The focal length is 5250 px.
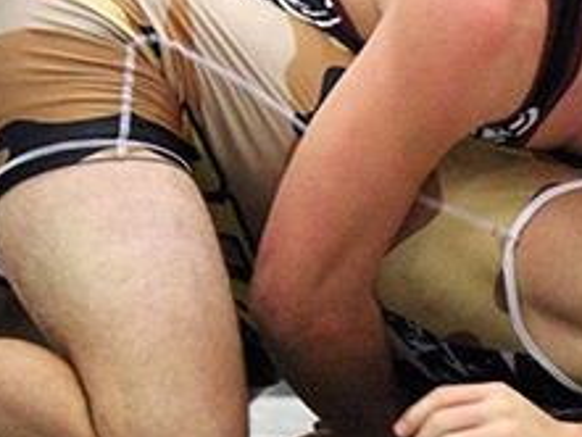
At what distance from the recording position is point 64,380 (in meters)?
4.18

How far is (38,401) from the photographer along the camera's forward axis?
163 inches

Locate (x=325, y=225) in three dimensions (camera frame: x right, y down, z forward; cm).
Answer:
(3, 1, 407)

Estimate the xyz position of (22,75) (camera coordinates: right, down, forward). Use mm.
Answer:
(-223, -119, 4361)

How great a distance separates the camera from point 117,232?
4.16 metres

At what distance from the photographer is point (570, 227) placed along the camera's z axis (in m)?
4.19

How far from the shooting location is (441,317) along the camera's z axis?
14.0 ft

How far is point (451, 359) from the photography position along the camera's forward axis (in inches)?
170

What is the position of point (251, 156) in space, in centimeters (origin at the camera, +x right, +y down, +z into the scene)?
(-3, -5, 440)

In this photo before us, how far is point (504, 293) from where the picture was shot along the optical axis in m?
4.22

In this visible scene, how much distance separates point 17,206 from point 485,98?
0.44m

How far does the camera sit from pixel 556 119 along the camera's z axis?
422 centimetres

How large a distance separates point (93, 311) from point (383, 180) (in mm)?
270

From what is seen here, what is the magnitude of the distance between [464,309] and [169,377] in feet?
0.87

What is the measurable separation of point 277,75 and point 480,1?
1.37 ft

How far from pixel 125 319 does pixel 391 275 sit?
0.26 m

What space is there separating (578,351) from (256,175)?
0.35 meters

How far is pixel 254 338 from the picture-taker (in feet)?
14.9
